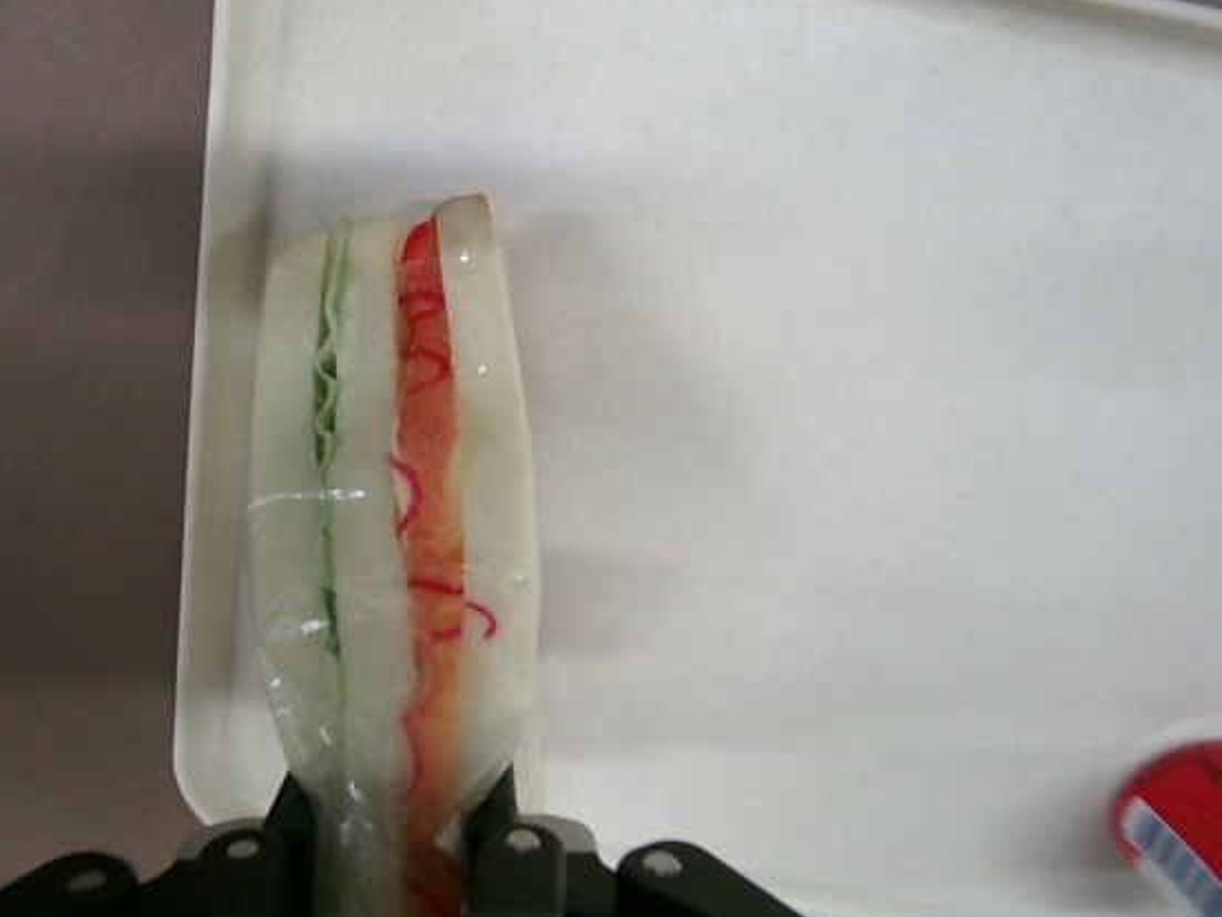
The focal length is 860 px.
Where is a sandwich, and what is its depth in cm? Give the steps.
Location: (392, 563)
Edge pixels: (253, 605), (538, 582)
Size in the image = sqrt((538 - 253)^2 + (605 - 582)^2) = 286 px
Physical size ≈ 4.7 cm
Depth = focal length * physical size / size in the image = 860 * 4.7 / 286 = 14.1 cm
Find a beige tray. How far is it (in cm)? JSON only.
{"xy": [802, 364], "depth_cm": 20.6}
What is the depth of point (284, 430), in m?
0.15
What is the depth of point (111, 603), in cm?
24.4
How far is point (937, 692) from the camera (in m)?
0.24
